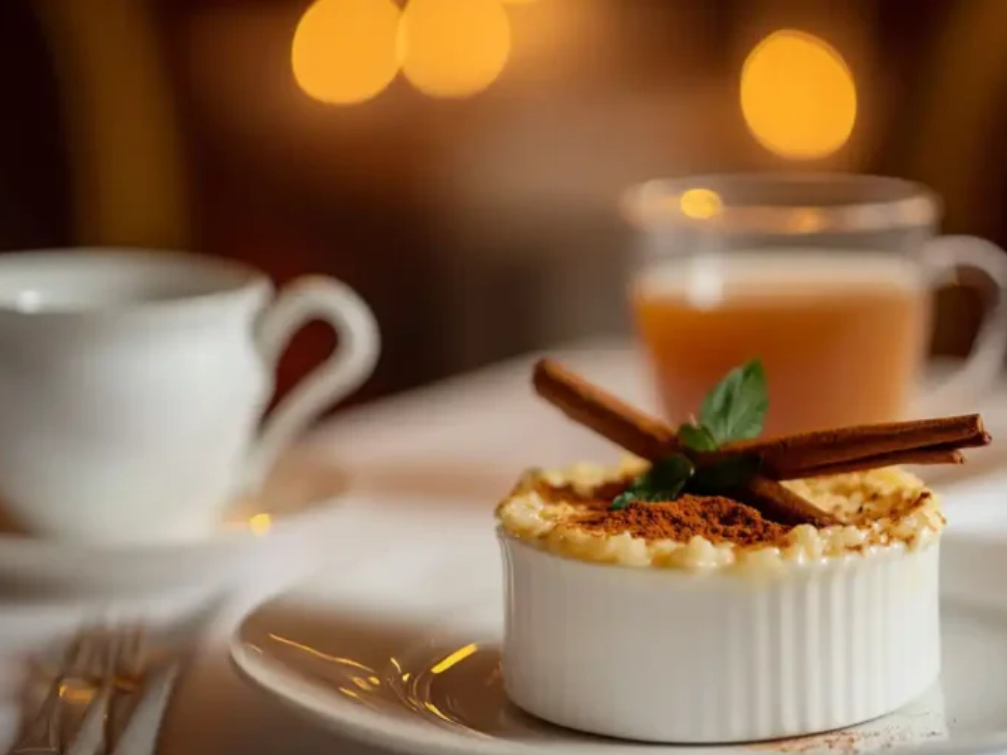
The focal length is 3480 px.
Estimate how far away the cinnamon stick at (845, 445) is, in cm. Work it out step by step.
Edge pixels: (703, 465), (988, 435)
Actual span ≈ 6.4 cm
Span in the image = √((988 − 703)² + (465 − 435)²) = 287 px
Depth = focal length × actual span ÷ span in the image = 3480 × 6.4 ÷ 287 = 77.6 cm
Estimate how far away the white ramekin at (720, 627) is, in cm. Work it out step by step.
Edge pixels: (503, 635), (940, 643)
Actual span ≈ 9.3 cm
Span in the image = √((940 − 503)² + (643 − 635)²) = 437 px
Depth = focal length × actual span ÷ span in the image = 3480 × 9.3 ÷ 437 = 74.1 cm
